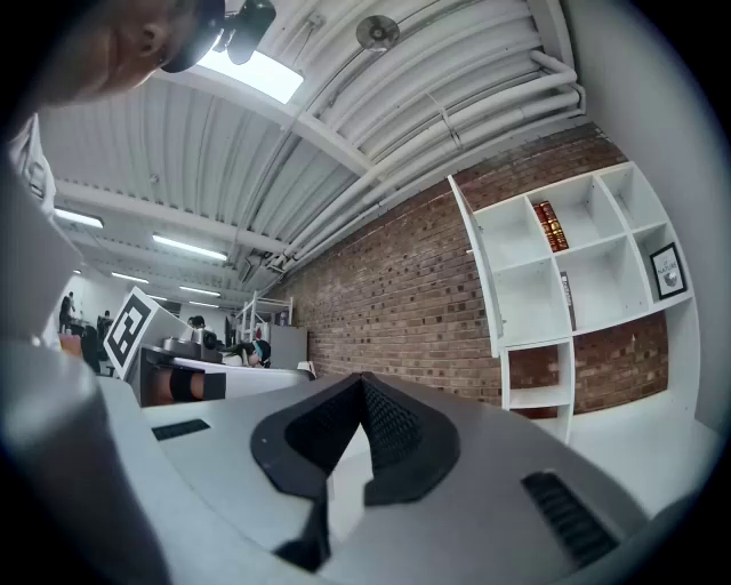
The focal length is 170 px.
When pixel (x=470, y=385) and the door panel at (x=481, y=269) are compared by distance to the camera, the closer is the door panel at (x=481, y=269).
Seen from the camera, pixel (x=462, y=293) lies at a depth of 40.1 inches.
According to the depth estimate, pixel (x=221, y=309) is 159.8 inches from the camera.
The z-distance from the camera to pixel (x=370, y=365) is 55.9 inches.
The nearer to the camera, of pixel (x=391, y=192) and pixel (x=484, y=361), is pixel (x=484, y=361).
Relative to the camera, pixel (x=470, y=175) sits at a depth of 42.0 inches.
